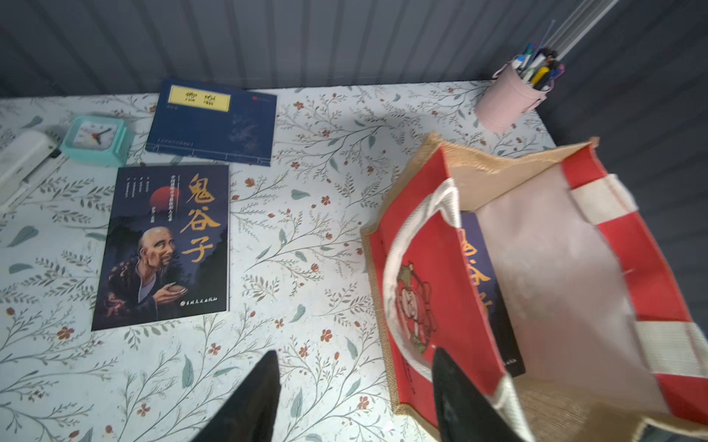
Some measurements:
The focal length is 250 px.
> In the wrist cam view, is the navy book at <215, 122> up or down from where the gripper points, and by how much in meters? Tell me briefly.
Moving 0.038 metres up aligns it.
> What advance is still needed to bring the fingertips level with the navy book at <215, 122> in meters? Tell me briefly.
Approx. 0.382 metres.
> Tell the distance of the fingers tips to the canvas bag at <613, 344>. (in meters) Tell me briefly.
Looks like 0.330 metres.
> The navy book at <215, 122> is on the left or the right of the end effector? Tell me briefly.
It's left for the navy book at <215, 122>.
